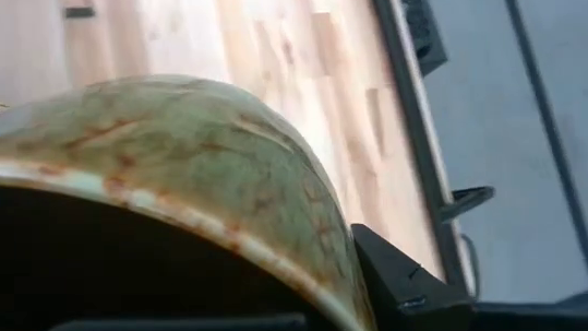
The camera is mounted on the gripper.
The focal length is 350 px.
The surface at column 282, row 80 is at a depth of 465 millimetres.
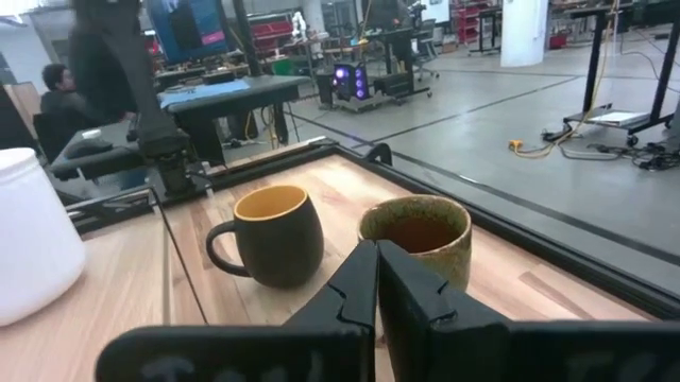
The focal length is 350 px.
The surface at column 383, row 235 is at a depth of 350 millimetres.
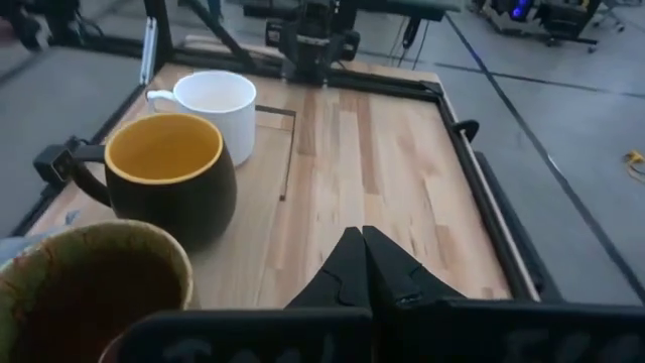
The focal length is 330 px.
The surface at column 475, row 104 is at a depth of 2951 millimetres.
